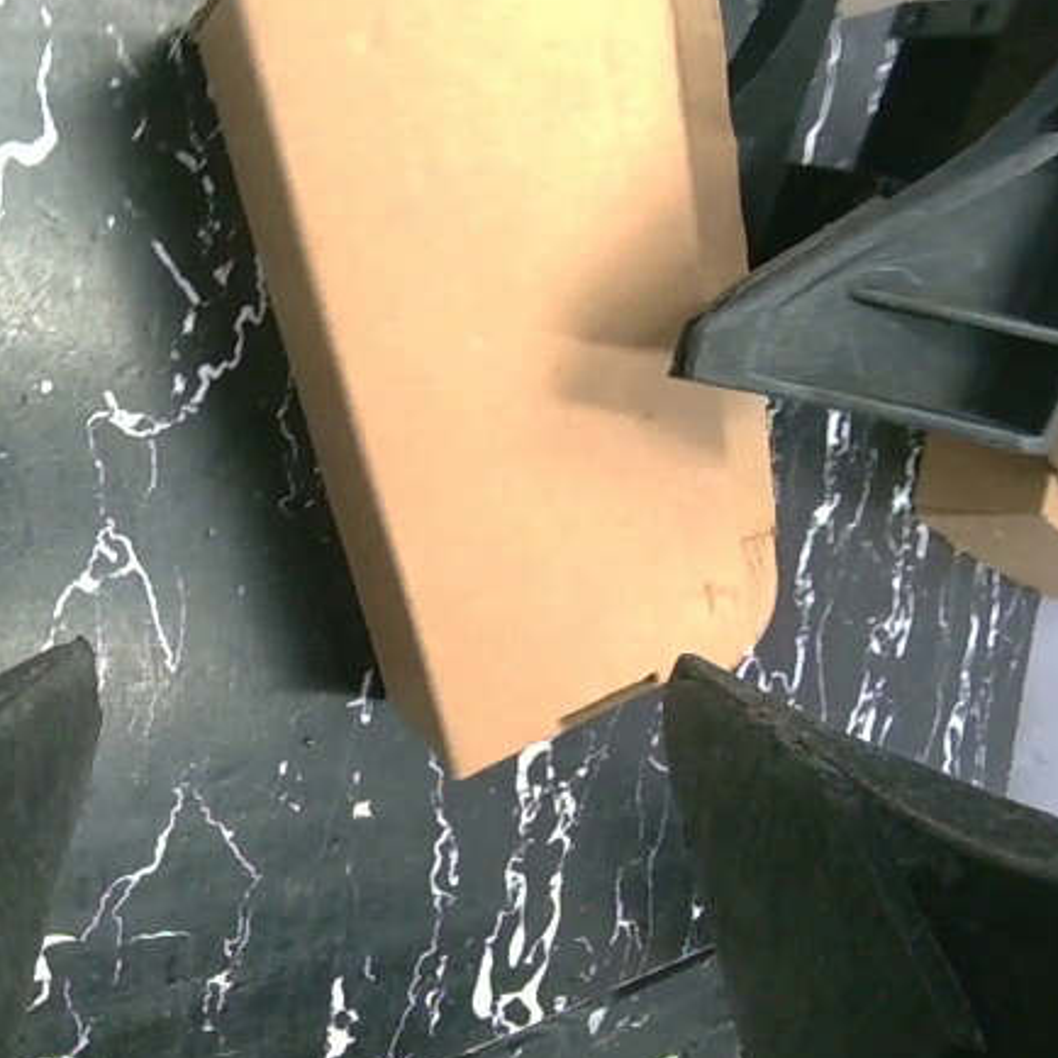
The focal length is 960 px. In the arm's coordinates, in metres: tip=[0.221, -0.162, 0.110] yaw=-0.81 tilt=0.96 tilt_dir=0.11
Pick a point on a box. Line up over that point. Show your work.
Box: pixel (483, 149)
Where the gripper would land: (107, 584)
Error right in the image: about 0.058 m
Error up in the image: about 0.094 m
Image right, in the arm's axes = (cos(yaw), sin(yaw)) = (cos(-0.81), sin(-0.81)) = (0.689, -0.724)
Image up, in the arm's axes = (-sin(yaw), cos(yaw)) = (0.724, 0.689)
Move = error right * image right + error up * image up = 0.058 * (0.689, -0.724) + 0.094 * (0.724, 0.689) = (0.108, 0.023) m
Target = tip + move = (0.221, -0.162) + (0.108, 0.023) = (0.329, -0.139) m
Distance to move = sqrt(0.108^2 + 0.023^2) = 0.110 m
Lined up already (within 0.02 m)? 0.110 >= 0.02, so no
